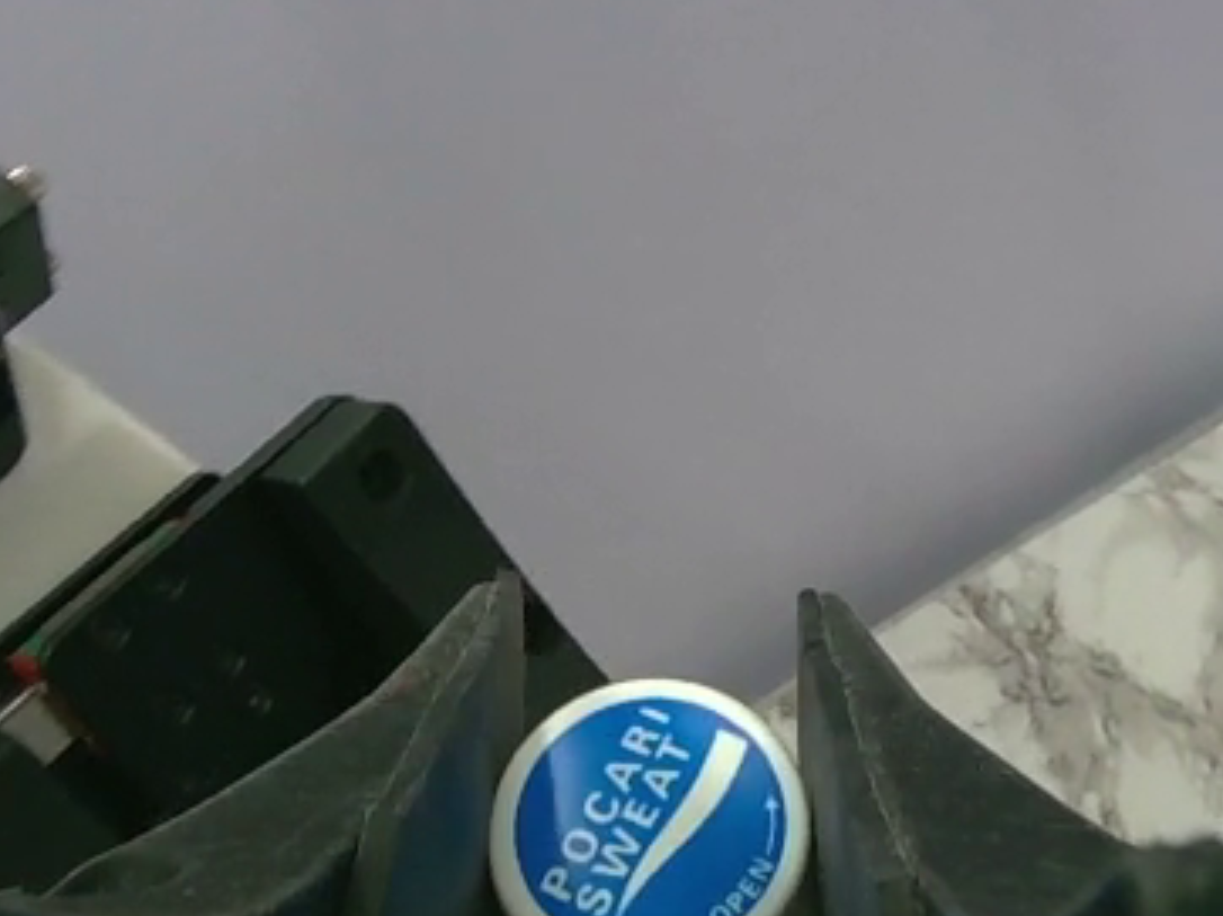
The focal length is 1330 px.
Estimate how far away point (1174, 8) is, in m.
0.69
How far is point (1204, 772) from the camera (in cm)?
63.6
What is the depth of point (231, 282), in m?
0.58
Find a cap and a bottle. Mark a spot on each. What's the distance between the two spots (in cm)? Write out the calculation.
Cap: at (653, 843), depth ~ 11.9 cm
Bottle: at (616, 897), depth ~ 11.6 cm
Offset across the image ~ 0.5 cm
Depth offset = 11.9 - 11.6 = 0.3 cm
Distance = sqrt(offset across the image**2 + depth offset**2) = sqrt(0.5**2 + 0.3**2) = 0.6 cm
